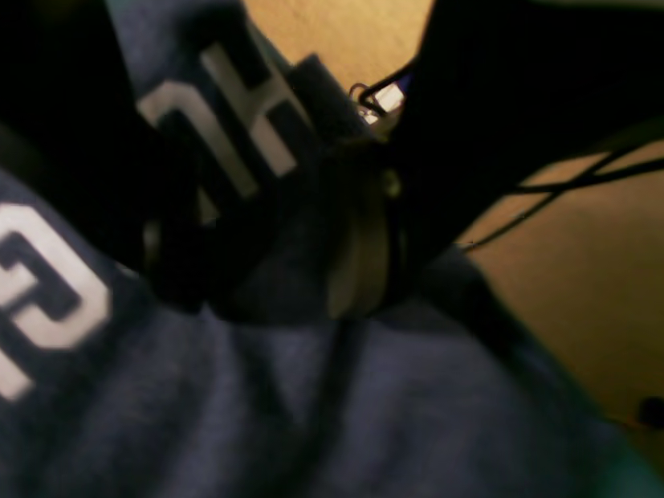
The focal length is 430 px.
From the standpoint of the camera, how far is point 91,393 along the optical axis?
11.7cm

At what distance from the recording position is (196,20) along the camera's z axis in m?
0.130

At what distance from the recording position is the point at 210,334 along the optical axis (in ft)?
0.406

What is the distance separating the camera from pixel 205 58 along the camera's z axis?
0.129 m

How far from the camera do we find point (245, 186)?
12.8 cm

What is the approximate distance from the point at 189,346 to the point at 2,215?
2.78 inches

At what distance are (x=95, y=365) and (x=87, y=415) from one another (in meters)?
0.014

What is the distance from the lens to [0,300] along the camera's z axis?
11.7cm

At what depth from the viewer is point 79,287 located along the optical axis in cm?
12.0

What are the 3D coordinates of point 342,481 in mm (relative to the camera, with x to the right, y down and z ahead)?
(3, 67, 125)

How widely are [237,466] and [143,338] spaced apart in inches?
1.78

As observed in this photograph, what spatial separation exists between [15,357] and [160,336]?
0.142ft

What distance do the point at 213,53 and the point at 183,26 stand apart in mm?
13

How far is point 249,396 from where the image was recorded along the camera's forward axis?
0.120 metres

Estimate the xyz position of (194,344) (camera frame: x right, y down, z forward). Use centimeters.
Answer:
(-4.1, 2.9, 12.3)

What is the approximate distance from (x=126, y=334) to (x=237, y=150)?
6.6cm

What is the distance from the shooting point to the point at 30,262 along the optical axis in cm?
11.9

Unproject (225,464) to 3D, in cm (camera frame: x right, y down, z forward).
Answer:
(-2.9, 5.9, 11.5)
